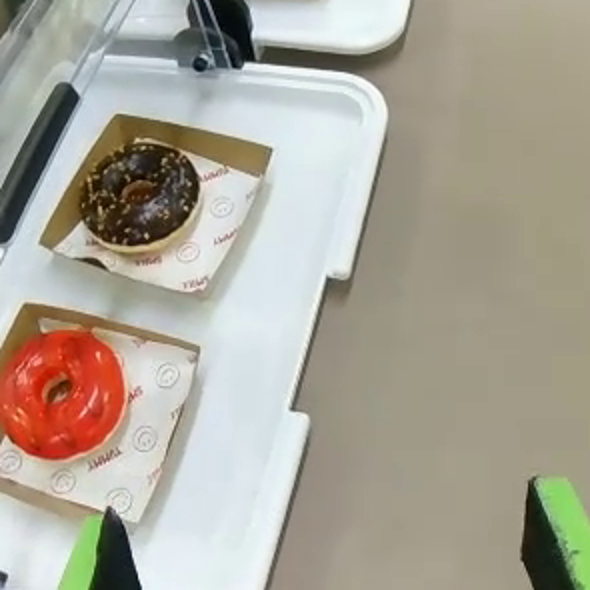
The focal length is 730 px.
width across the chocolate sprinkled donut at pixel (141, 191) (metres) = 0.091
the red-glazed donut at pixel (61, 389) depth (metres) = 0.474
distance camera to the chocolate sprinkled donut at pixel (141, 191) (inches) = 21.1
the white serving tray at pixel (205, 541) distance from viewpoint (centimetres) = 43.8
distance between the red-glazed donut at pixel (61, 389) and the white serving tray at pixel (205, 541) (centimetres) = 14.0
